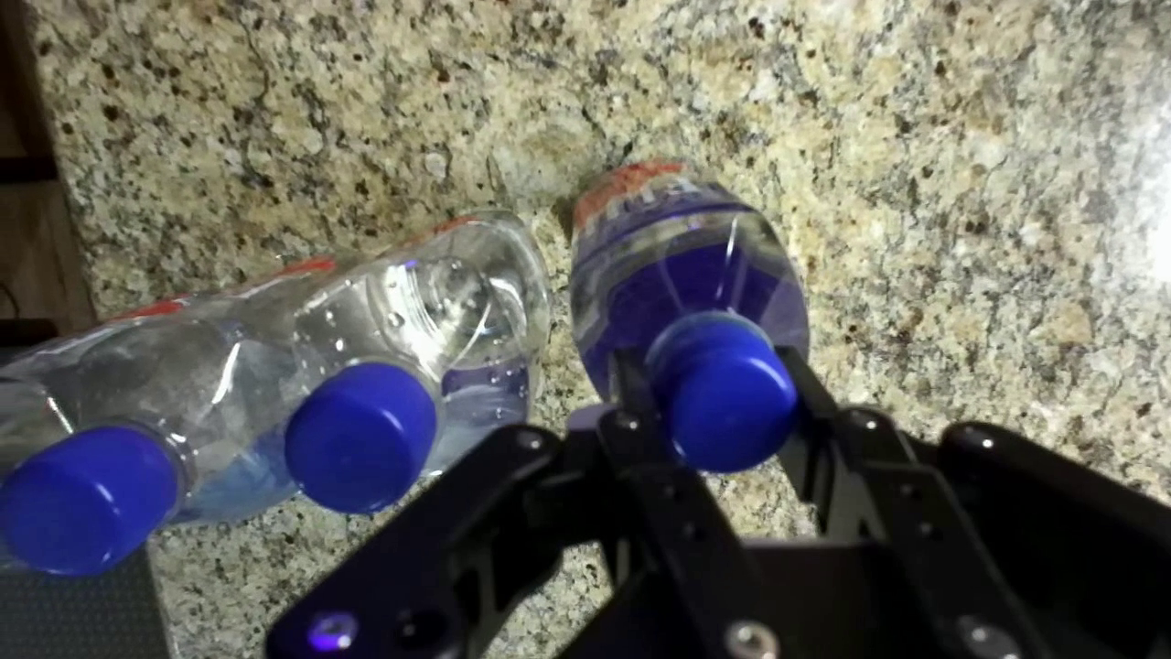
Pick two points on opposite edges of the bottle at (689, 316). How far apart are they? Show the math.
Real size ≈ 6.7 cm
Edge pixels: (572, 316), (806, 316)
Apparent size = 806 − 572 = 234 px
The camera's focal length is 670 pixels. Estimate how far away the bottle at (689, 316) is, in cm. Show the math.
Depth = focal length × real size ÷ apparent size = 670 × 6.7 ÷ 234 = 19.2 cm
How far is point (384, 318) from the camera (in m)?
0.174
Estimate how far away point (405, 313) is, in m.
0.175
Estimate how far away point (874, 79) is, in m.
0.290
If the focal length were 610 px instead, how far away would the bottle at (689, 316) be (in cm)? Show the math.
Depth = focal length × real size ÷ apparent size = 610 × 6.7 ÷ 234 = 17.5 cm
